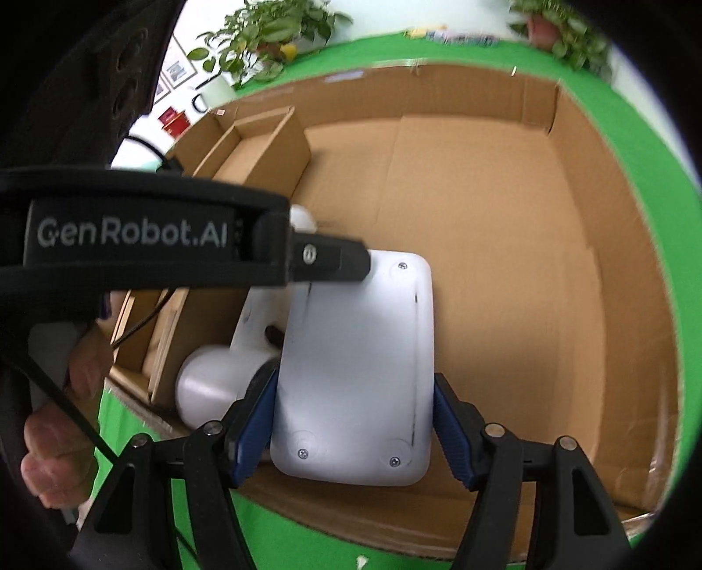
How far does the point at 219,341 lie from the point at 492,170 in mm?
241

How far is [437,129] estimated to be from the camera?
0.720 ft

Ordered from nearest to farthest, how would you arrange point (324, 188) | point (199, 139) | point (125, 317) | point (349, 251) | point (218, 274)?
point (218, 274)
point (349, 251)
point (125, 317)
point (324, 188)
point (199, 139)

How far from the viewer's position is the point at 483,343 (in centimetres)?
13.5

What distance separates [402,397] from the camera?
10.1 cm

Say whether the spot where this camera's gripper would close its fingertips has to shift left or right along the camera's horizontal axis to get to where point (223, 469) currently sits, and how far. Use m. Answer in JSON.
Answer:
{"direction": "left", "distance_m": 0.039}

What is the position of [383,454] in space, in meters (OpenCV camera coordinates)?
(0.012, 0.059, 0.091)

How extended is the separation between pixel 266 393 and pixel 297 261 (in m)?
0.05

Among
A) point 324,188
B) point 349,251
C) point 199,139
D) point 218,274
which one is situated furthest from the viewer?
point 199,139

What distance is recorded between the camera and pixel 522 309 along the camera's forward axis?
13.6 centimetres

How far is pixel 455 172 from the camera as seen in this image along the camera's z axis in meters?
0.19

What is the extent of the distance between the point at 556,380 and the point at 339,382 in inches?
4.67

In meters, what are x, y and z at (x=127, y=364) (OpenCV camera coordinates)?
(-0.159, 0.045, 0.138)

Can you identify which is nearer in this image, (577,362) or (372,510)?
(372,510)

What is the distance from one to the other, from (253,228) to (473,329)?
0.12m

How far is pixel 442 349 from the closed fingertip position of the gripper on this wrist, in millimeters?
50

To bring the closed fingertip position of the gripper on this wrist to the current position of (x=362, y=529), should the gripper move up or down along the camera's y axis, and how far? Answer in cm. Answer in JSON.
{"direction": "down", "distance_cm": 3.7}

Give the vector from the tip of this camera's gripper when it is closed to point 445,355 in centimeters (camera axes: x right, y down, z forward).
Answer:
(4.9, -0.7, 0.9)

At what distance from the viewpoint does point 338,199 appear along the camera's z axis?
21.0cm

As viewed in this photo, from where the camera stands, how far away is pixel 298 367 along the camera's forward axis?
4.30 inches

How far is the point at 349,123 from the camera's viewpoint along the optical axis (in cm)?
26.3

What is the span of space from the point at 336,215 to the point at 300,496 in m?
0.18

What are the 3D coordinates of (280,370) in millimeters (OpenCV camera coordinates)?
(-31, 29, 109)

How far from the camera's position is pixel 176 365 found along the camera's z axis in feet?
0.39

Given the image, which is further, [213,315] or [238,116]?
[238,116]

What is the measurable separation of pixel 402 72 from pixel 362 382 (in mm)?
276

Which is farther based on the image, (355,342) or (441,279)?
(441,279)
